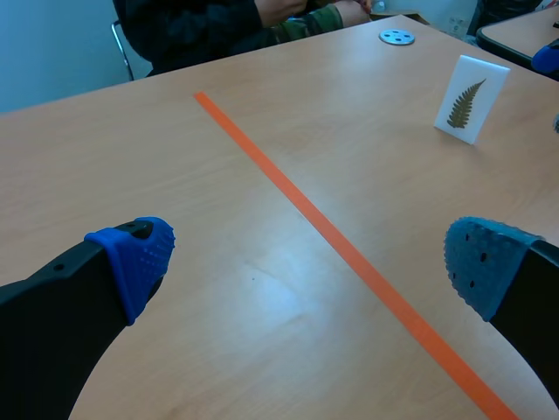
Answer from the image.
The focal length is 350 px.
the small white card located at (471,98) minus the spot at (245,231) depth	0.067 metres
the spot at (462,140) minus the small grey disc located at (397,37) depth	-0.211 metres
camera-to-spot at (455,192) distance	0.413 metres
